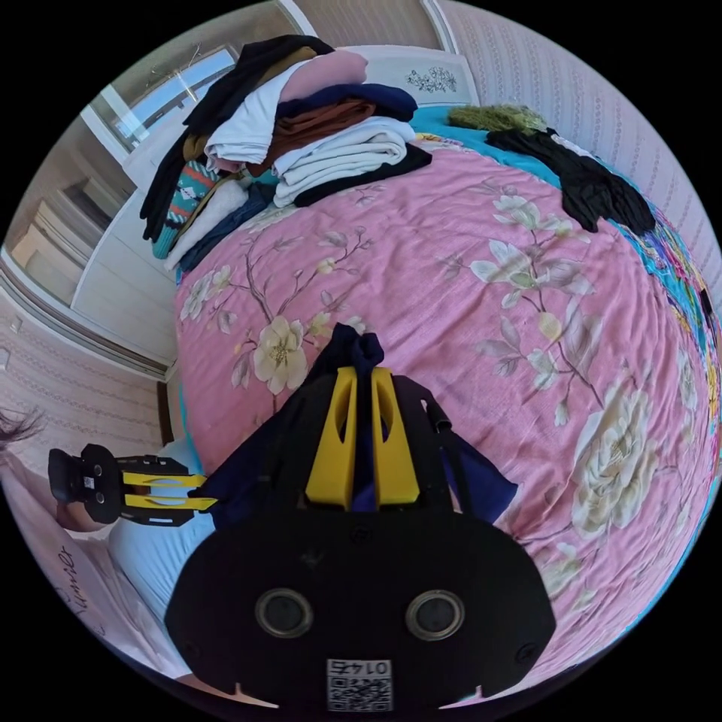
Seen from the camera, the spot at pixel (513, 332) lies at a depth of 7.4 inches.
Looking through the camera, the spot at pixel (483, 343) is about 7.7 inches away.
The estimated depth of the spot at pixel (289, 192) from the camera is 13.2 inches.
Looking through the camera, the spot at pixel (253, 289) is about 11.4 inches away.
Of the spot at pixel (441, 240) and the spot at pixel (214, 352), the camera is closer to the spot at pixel (441, 240).
